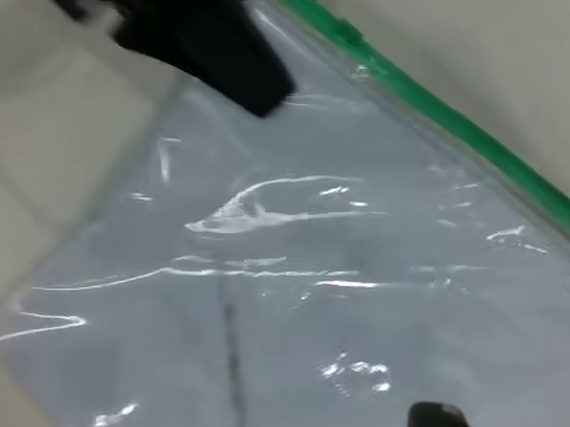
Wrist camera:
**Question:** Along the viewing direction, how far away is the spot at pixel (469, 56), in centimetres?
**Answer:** 42.0

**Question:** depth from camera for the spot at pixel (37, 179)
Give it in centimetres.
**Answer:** 42.1

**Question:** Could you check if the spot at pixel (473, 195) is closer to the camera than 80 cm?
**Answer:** Yes.

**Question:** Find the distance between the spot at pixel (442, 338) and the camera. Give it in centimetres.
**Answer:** 35.7

